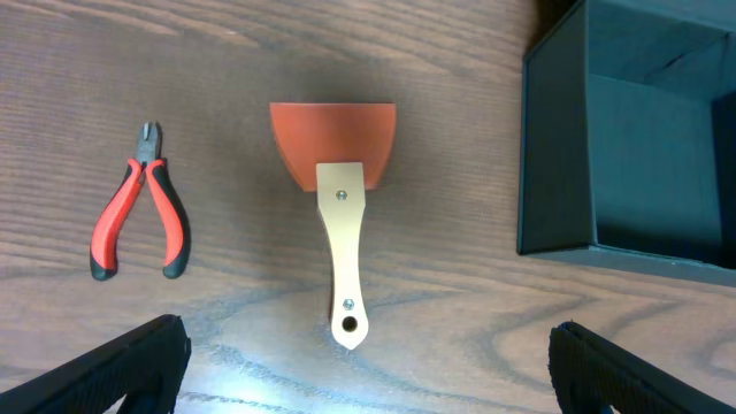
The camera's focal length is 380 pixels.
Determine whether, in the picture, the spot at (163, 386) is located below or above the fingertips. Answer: Below
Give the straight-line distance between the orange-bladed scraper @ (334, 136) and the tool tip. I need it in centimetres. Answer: 20.6 cm
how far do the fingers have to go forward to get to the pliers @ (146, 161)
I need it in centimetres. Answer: 17.1 cm
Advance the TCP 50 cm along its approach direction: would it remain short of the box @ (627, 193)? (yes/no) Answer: No
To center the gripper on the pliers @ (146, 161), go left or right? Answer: Left
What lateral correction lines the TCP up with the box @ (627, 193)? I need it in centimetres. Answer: Right 22.3 cm
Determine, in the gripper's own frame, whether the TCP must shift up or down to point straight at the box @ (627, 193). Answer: Down
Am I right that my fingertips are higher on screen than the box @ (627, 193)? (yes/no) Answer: No
